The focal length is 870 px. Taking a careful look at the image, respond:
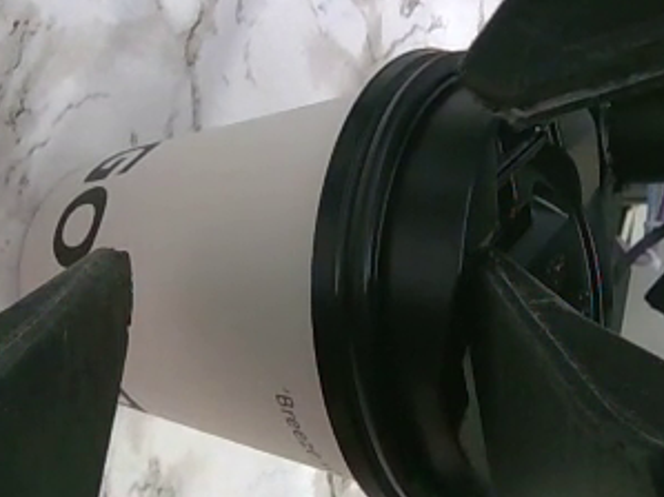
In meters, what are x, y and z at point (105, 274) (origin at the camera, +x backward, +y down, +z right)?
(-0.135, 0.004, -0.035)

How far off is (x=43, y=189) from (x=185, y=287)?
7.3 centimetres

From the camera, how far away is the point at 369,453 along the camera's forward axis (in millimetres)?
138

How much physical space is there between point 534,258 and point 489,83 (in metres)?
0.044

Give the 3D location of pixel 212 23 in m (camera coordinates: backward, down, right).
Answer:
(-0.263, -0.070, -0.037)

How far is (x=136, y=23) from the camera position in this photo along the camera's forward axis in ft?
0.786

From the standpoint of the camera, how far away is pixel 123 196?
0.188 meters

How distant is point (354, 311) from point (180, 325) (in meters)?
0.044

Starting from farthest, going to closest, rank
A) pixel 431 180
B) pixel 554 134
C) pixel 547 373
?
pixel 554 134, pixel 431 180, pixel 547 373

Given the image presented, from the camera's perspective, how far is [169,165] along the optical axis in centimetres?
18.4

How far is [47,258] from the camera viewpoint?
0.204 m

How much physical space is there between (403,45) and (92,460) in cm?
25.8

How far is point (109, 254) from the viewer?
146 millimetres

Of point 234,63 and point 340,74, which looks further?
point 340,74

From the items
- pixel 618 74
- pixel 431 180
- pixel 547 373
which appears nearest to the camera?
pixel 547 373

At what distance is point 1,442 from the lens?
0.309 ft

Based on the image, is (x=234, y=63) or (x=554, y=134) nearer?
(x=554, y=134)

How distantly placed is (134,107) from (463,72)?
0.436 ft

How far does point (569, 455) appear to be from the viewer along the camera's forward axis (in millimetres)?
88

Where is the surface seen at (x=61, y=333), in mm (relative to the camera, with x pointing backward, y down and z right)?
(-113, 11, -35)

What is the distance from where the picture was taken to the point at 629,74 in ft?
0.381

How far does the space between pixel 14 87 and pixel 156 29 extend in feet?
0.167

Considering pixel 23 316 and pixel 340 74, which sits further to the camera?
pixel 340 74
